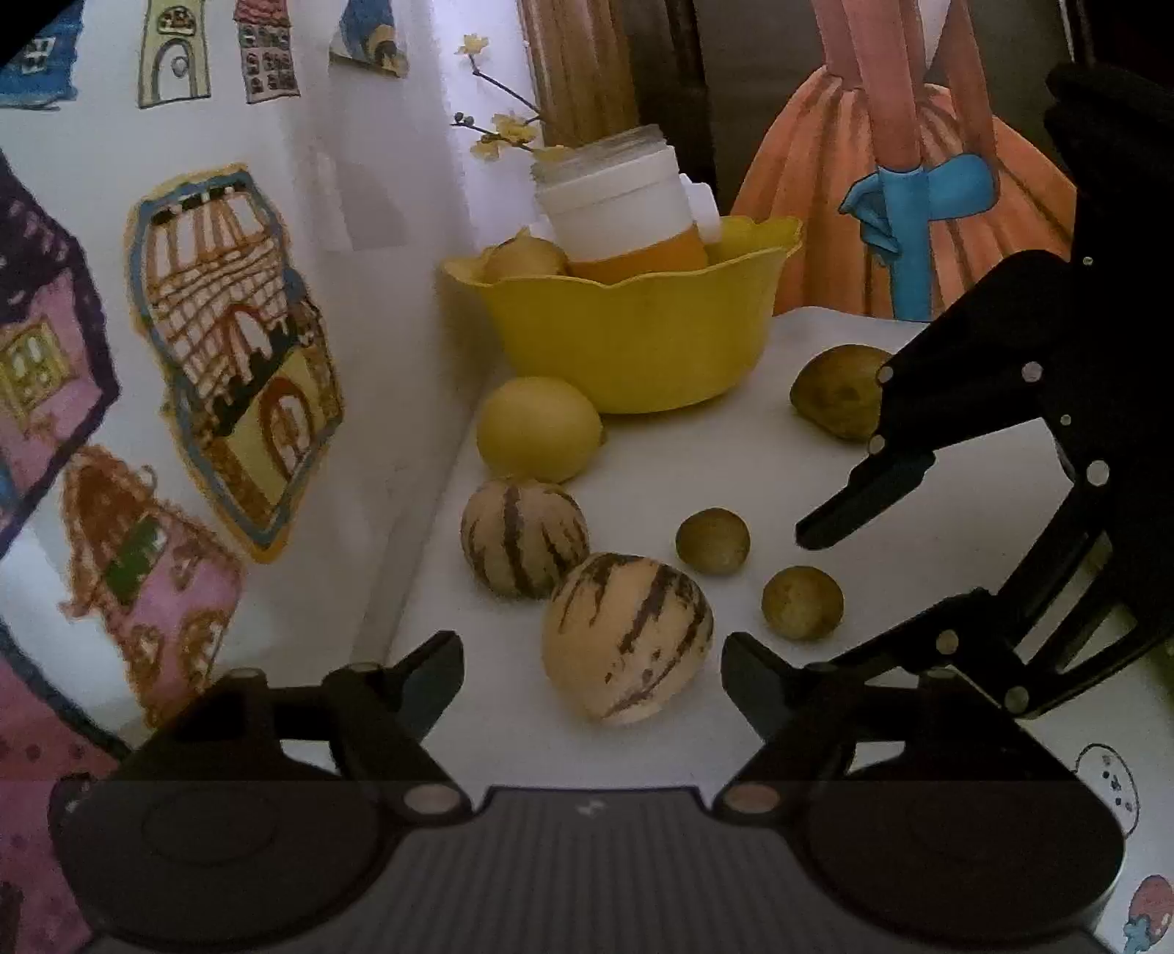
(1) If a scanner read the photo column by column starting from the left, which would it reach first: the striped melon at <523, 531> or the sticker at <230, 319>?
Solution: the sticker
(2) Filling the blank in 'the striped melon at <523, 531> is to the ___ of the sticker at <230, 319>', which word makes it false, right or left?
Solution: left
